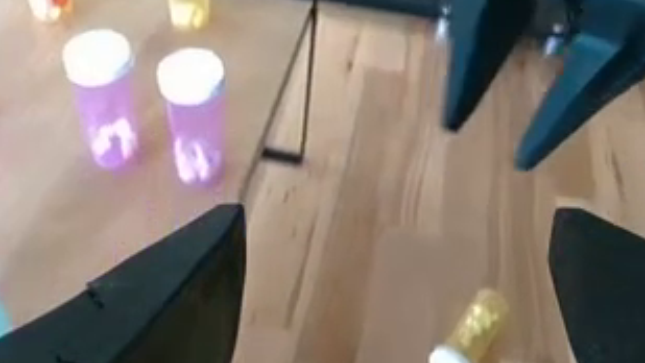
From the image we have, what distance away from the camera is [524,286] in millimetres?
462

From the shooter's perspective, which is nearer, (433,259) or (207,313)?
(207,313)

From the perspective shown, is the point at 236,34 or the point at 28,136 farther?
the point at 236,34

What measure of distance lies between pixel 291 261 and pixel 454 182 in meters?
0.14

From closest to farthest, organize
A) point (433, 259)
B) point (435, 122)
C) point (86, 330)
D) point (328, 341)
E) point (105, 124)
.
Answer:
1. point (86, 330)
2. point (105, 124)
3. point (328, 341)
4. point (433, 259)
5. point (435, 122)

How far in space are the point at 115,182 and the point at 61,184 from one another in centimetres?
2.3

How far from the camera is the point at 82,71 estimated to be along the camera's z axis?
27.4 centimetres

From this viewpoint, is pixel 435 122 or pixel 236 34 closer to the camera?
pixel 236 34

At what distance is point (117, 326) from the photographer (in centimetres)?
6.8

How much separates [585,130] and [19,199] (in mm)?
444

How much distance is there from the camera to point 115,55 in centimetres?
28.0

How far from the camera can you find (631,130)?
56.7cm

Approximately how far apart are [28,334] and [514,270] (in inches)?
17.18

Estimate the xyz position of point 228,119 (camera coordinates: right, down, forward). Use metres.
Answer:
(-0.047, -0.031, 0.342)

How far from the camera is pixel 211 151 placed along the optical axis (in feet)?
1.00

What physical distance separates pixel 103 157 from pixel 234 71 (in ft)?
0.28

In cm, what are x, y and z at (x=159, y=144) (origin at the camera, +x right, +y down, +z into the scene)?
(-7.8, -1.8, 32.7)

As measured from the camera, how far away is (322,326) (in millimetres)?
435

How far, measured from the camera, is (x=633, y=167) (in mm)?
539

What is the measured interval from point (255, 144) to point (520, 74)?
0.36m

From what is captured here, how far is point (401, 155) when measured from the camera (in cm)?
53.3

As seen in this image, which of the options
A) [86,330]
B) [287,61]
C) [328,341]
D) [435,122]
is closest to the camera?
[86,330]

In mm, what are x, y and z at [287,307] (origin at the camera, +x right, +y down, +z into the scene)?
(-22, 80, 442)
